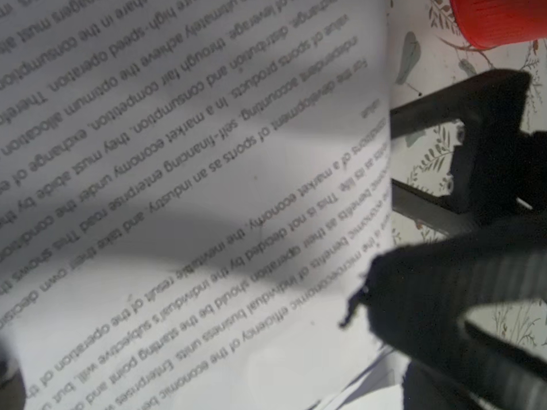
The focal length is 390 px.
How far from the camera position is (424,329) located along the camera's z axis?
0.247 feet

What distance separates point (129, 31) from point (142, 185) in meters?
0.039

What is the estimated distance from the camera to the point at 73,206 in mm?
95

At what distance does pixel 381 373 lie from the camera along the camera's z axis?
212 millimetres

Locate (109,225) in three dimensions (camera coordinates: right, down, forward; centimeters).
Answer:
(-4.5, 0.5, 10.2)

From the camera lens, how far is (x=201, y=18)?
4.11 inches

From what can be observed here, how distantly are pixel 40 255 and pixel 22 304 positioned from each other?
0.47 inches

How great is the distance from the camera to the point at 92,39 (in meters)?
0.089

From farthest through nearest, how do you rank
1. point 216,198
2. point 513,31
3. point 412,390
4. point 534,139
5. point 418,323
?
1. point 513,31
2. point 534,139
3. point 216,198
4. point 412,390
5. point 418,323

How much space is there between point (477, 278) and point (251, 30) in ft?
0.273

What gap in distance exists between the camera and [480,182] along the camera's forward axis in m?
0.164

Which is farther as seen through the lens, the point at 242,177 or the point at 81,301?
the point at 242,177

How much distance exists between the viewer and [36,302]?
93 mm

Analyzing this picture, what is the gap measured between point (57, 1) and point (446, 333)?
0.104 metres

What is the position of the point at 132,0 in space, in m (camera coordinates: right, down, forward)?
(-0.037, -0.051, 0.093)

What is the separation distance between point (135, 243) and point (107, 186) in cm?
1.8

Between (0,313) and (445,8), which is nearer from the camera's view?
(0,313)

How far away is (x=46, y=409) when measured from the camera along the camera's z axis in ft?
0.326

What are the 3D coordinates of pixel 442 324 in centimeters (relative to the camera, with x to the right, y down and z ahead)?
(2.8, 1.8, 7.4)

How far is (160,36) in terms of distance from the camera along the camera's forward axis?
9.9cm

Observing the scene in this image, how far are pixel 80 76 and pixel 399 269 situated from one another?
0.082 m

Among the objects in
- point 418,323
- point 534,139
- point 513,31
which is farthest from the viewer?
point 513,31
